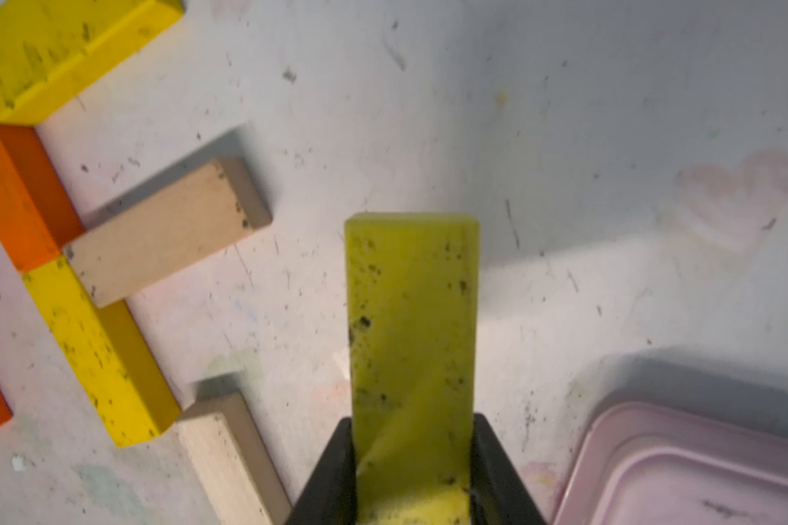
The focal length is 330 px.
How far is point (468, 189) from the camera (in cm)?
12.8
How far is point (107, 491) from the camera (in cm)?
19.8
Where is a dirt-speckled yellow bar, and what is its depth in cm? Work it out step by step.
Location: (410, 323)
Edge pixels: (350, 369), (474, 369)
Apparent size = 474 - 350 = 124 px
Actual size ≈ 2.7 cm
Depth = focal length · actual size / apparent size = 330 · 2.7 / 124 = 7.2 cm
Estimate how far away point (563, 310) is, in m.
0.133
